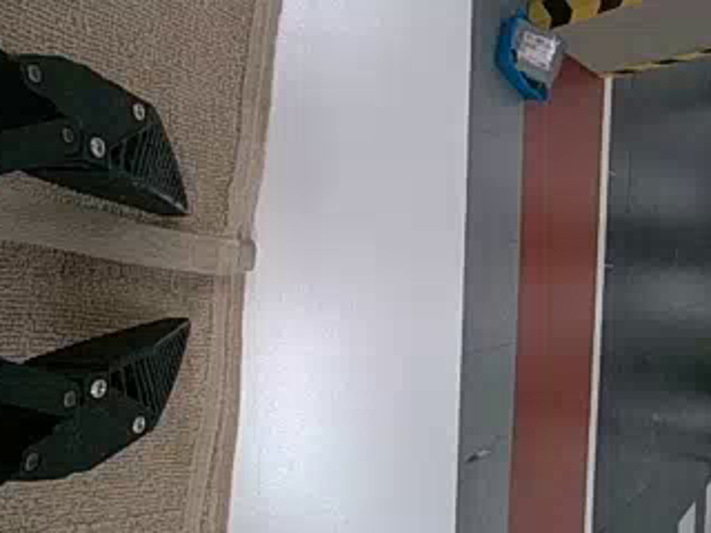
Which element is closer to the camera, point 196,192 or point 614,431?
point 196,192

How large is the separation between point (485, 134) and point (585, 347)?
4.606 ft

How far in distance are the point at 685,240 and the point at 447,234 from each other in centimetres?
438.8

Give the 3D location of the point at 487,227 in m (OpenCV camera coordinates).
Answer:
(0.508, -0.150, 1.849)

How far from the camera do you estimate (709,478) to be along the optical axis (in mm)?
4843

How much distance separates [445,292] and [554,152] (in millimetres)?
2127

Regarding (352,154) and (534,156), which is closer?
(352,154)

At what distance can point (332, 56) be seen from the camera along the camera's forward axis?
10.95 inches

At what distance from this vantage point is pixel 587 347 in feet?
8.459

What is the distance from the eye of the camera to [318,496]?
286mm

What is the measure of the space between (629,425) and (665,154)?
6.262ft

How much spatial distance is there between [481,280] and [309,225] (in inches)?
64.36

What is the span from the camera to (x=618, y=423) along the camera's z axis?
116.96 inches

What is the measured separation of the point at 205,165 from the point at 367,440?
196mm

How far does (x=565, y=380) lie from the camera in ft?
7.880

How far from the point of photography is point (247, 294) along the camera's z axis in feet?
0.819

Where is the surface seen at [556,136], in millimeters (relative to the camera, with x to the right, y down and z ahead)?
(935, -605, 2228)

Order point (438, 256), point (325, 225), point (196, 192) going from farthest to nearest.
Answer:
1. point (438, 256)
2. point (325, 225)
3. point (196, 192)

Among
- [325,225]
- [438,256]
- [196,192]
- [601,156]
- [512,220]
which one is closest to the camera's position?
[196,192]

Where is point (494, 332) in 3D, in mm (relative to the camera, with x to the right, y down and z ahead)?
(551, 259, 1910)

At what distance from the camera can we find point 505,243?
1950 millimetres

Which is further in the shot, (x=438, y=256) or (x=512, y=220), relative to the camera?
(x=512, y=220)

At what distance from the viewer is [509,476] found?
206.0cm
